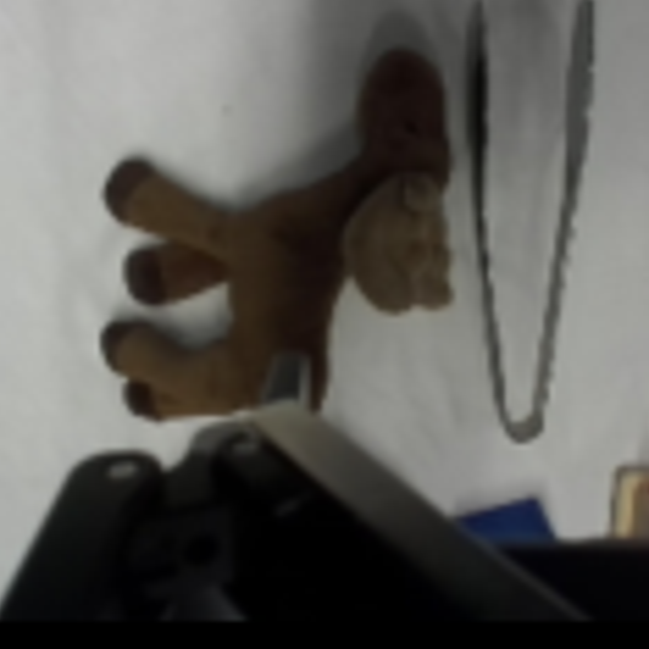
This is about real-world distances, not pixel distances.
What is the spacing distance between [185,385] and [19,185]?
141 millimetres

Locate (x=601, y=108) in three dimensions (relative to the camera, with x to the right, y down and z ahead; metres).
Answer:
(0.143, -0.112, 0.334)

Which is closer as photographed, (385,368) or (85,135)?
(85,135)

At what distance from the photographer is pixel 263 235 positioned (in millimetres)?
311

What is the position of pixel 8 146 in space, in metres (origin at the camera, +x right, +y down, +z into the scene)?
(-0.163, -0.092, 0.348)

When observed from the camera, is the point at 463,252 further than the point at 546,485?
No

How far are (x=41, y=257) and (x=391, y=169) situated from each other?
7.81 inches

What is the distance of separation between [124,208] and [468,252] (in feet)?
0.59

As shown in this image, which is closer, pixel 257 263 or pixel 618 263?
pixel 257 263

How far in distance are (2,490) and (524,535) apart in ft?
1.01

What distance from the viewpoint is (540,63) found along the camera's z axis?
0.33 metres

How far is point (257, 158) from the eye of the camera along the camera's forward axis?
0.35 metres

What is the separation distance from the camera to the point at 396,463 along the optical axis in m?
0.41

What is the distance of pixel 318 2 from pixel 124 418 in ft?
0.83

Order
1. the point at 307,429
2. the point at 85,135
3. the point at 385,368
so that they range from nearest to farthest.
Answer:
the point at 307,429
the point at 85,135
the point at 385,368

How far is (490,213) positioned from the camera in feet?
1.16

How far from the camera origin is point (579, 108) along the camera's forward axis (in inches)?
13.02

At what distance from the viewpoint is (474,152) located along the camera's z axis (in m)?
0.34

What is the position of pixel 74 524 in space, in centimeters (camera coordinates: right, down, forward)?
(-3.3, 2.6, 9.2)

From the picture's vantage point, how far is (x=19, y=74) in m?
0.34

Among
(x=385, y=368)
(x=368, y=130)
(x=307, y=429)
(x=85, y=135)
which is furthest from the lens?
(x=385, y=368)

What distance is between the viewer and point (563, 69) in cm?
32.8

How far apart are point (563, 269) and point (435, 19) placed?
0.487 ft
